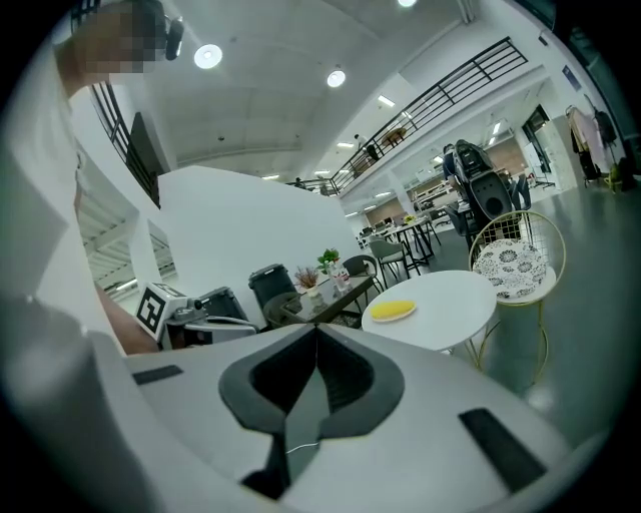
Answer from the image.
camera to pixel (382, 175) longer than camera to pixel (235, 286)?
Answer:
Yep
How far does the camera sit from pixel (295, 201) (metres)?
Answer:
3.32
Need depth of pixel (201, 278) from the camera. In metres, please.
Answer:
1.97
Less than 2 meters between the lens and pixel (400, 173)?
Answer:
Nope
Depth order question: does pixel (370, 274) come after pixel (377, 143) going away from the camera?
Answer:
Nope
